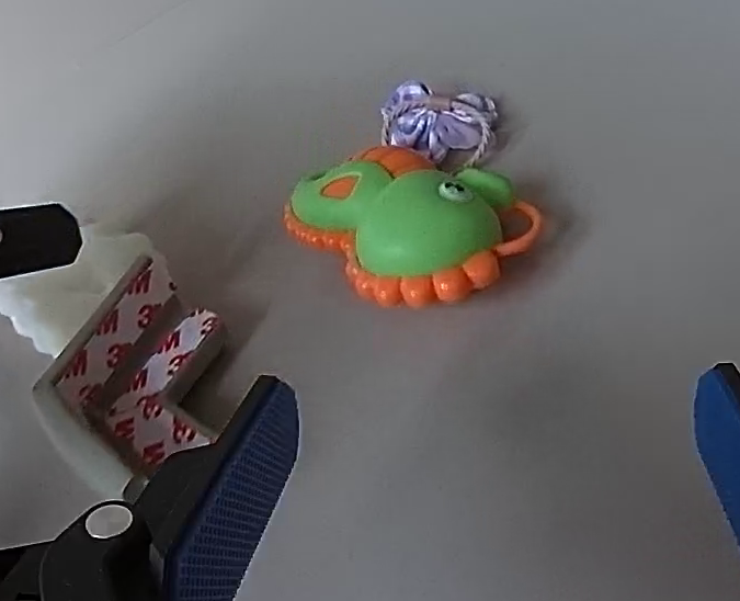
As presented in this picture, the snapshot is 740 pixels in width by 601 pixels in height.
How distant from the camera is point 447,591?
5.31 inches

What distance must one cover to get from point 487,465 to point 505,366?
0.03m

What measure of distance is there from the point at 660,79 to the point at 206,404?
18.6cm

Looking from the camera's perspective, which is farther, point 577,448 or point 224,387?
point 224,387

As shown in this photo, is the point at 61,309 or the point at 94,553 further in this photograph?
the point at 61,309

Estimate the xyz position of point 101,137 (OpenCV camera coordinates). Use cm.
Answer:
(-14.4, -8.0, 32.9)

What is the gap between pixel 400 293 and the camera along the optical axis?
0.570 ft

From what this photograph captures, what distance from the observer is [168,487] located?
9.1 cm

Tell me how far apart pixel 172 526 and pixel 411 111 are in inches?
6.76

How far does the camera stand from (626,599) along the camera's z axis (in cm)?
12.0

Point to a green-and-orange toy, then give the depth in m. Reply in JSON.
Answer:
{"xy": [414, 225], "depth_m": 0.170}

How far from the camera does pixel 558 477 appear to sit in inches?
5.60

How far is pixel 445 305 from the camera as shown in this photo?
18.3 cm

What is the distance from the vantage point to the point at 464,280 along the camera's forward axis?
0.17 m

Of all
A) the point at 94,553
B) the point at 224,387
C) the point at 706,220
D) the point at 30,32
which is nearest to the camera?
the point at 94,553

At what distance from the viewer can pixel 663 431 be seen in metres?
0.14

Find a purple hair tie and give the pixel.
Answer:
(436, 115)

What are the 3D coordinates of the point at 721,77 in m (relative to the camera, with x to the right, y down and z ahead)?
(0.122, -0.077, 0.203)

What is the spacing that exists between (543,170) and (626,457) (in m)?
0.10
